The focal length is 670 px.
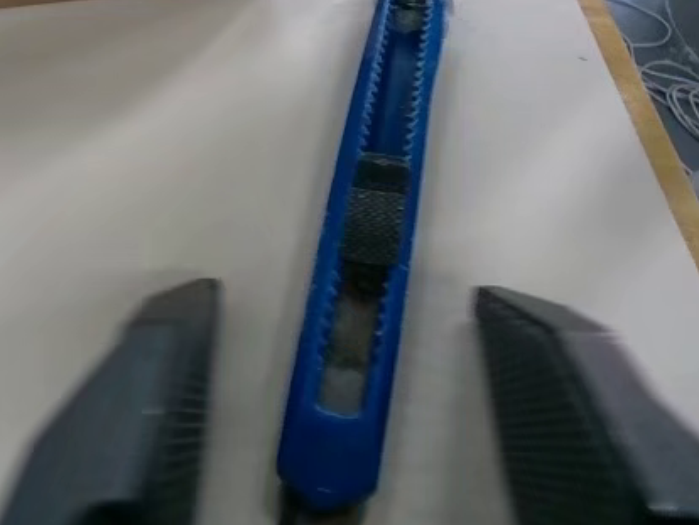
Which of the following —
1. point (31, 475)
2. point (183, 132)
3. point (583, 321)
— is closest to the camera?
point (31, 475)

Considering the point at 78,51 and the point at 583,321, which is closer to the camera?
the point at 583,321

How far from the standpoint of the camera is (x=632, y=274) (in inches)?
4.71

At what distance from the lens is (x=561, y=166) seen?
0.13 meters

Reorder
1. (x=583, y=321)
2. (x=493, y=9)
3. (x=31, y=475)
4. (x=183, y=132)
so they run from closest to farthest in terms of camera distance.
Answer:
(x=31, y=475)
(x=583, y=321)
(x=183, y=132)
(x=493, y=9)

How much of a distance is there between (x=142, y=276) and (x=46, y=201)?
0.98 inches

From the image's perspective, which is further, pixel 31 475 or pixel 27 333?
pixel 27 333

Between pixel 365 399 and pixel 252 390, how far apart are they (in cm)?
1.7

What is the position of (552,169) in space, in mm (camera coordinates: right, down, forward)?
(39, -18, 134)

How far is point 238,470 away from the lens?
0.301ft

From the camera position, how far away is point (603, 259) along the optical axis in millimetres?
121

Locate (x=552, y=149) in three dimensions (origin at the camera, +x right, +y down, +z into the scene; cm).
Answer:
(4.0, -2.3, 13.7)

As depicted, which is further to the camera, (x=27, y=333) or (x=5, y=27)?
(x=5, y=27)

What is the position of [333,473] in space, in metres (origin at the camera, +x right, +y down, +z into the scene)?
(-0.002, 0.028, 0.089)

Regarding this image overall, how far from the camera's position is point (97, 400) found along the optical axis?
0.245ft

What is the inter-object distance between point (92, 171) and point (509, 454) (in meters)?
0.09

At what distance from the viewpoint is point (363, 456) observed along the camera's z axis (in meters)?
0.09

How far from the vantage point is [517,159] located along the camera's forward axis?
0.440 feet

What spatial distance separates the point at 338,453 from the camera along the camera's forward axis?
0.09m

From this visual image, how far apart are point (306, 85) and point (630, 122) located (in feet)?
0.23

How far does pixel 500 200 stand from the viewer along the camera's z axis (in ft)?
0.42

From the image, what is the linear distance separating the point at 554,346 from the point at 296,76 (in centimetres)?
8.3

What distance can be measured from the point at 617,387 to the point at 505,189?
0.06m
